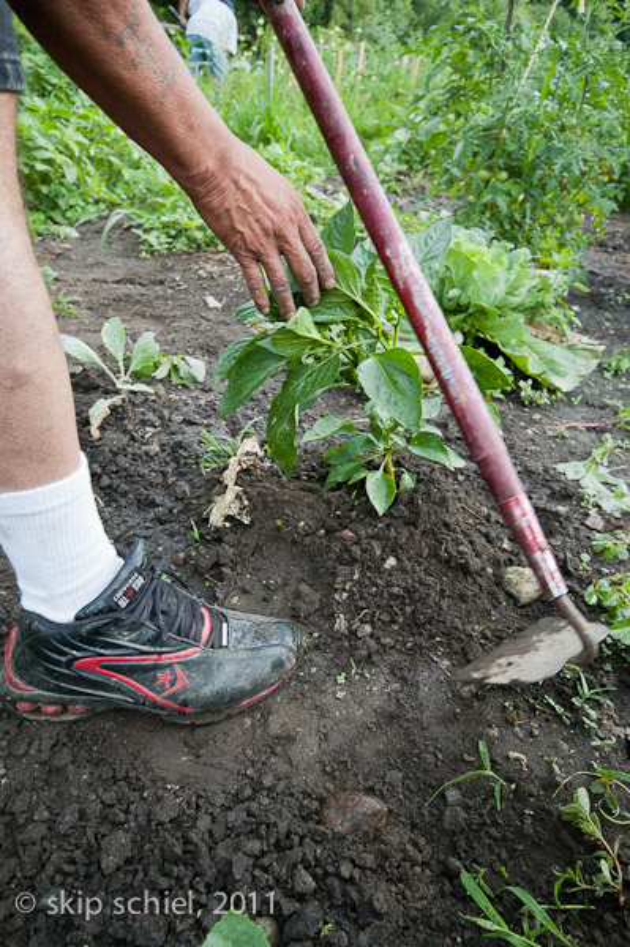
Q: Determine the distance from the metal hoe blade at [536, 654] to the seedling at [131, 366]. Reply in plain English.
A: Looks like 70.6 centimetres.
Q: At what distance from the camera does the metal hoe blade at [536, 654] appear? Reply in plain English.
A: Approximately 66.1 centimetres.
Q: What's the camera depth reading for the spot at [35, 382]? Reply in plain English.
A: 57.9 centimetres.
